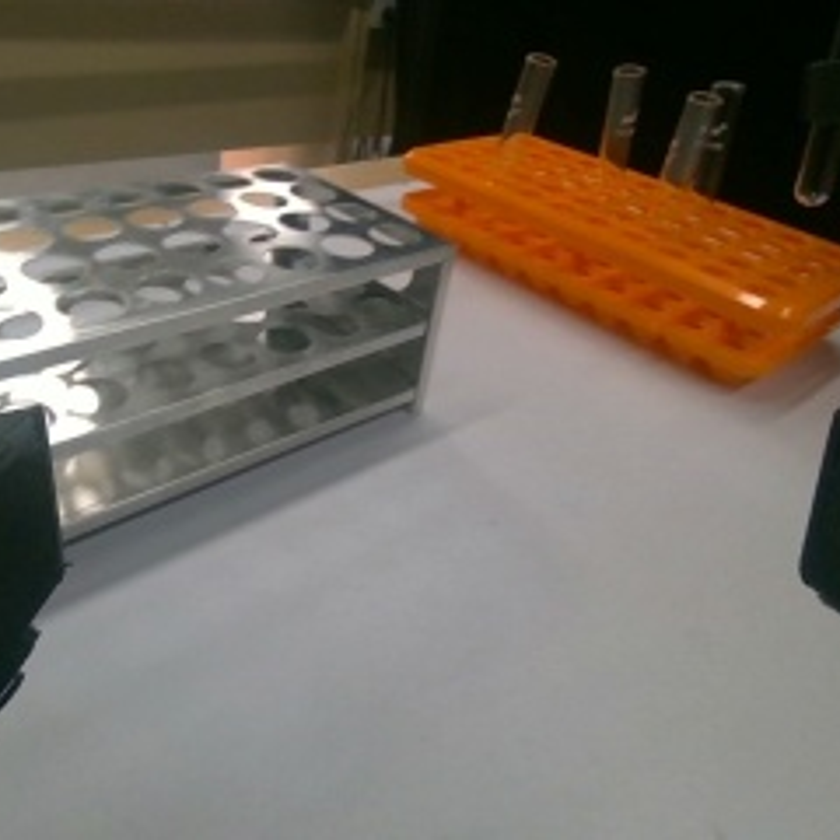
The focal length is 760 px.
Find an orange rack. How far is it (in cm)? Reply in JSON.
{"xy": [687, 271], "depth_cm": 35.6}
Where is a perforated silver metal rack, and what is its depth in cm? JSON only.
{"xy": [204, 309], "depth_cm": 21.6}
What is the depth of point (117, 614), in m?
0.215
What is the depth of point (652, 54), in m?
1.217
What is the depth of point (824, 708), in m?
0.215
